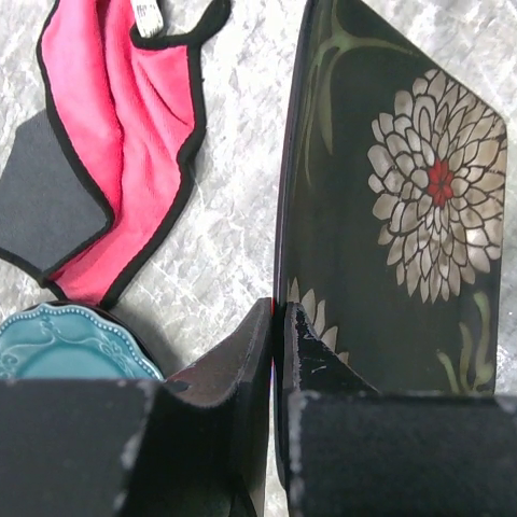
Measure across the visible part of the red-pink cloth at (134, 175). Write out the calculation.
Real size ≈ 19.1 cm
Edge pixels: (134, 29), (134, 273)
Apparent size = 273 - 29 = 244 px
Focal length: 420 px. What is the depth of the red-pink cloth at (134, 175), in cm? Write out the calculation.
Depth = focal length * real size / apparent size = 420 * 19.1 / 244 = 32.9 cm
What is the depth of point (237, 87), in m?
0.329
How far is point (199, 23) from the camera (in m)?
0.327
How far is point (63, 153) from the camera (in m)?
0.342
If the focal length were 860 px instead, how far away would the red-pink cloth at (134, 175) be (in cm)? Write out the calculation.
Depth = focal length * real size / apparent size = 860 * 19.1 / 244 = 67.3 cm
